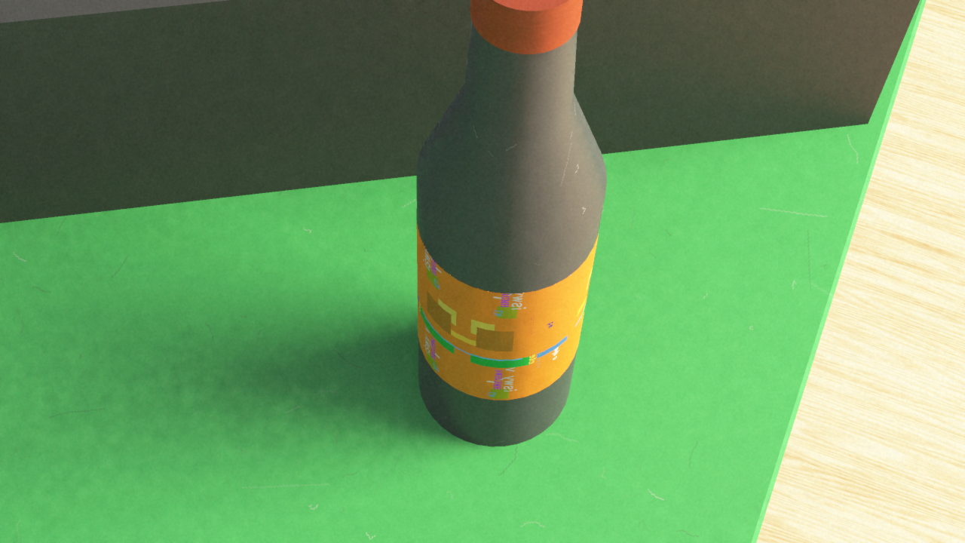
> In this photo, does pixel (512,404) lie less than 24 centimetres from the point the shot was taken from?
1: Yes
2: No
2
> Quick sanity check: the bottle located at (507,228) more than 60 centimetres out from the camera?
1: Yes
2: No
2
> Tell me the distance between the camera and pixel (776,58).
1: 60.0 centimetres
2: 29.1 centimetres
3: 14.1 centimetres
1
> quick q: pixel (150,152) under 30 centimetres from the cam?
1: Yes
2: No
2
